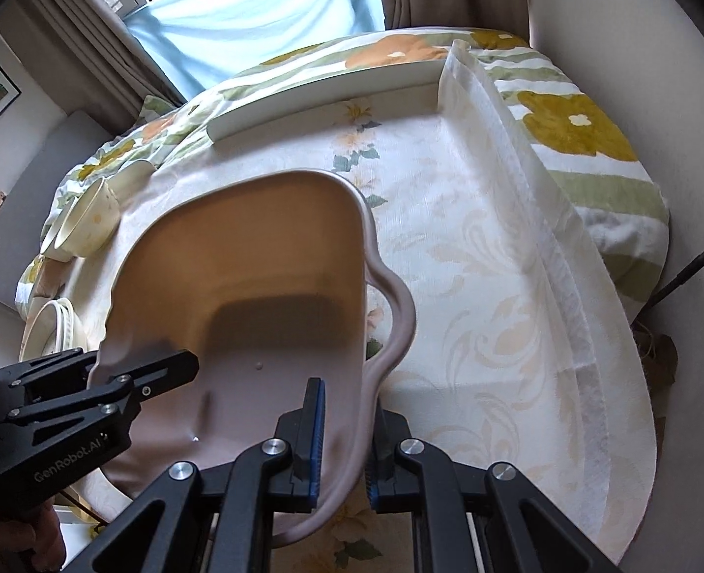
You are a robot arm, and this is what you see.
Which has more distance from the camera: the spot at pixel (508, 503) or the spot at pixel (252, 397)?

That's the spot at pixel (252, 397).

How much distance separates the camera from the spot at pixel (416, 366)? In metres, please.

About 0.134 meters.

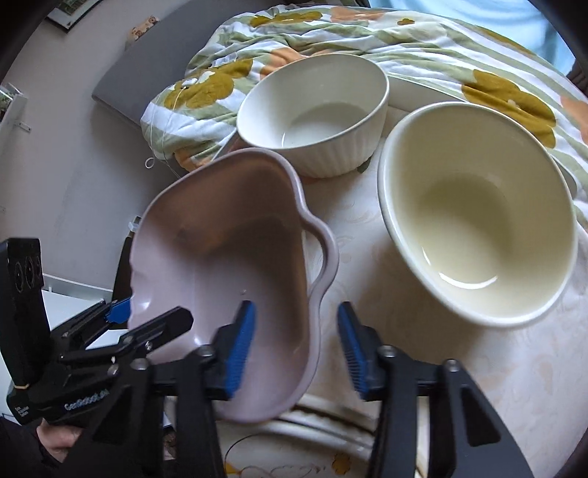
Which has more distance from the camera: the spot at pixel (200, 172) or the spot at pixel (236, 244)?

That's the spot at pixel (236, 244).

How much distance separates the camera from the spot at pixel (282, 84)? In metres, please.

About 0.153 meters.

